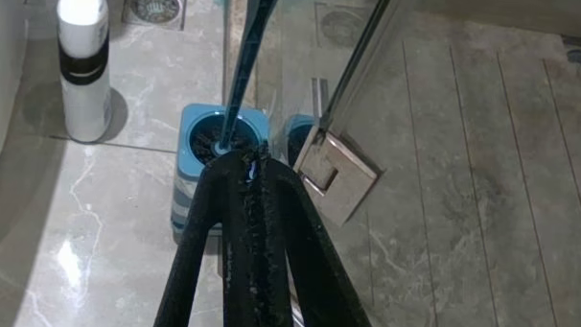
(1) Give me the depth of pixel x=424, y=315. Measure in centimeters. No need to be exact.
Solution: 75
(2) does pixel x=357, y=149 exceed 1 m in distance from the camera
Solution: no
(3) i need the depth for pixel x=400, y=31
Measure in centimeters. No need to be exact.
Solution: 44
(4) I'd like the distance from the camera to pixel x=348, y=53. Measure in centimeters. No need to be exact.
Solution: 53
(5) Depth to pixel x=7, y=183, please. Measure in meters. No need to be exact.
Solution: 0.77
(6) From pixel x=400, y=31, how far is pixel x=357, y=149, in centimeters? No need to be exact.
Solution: 12
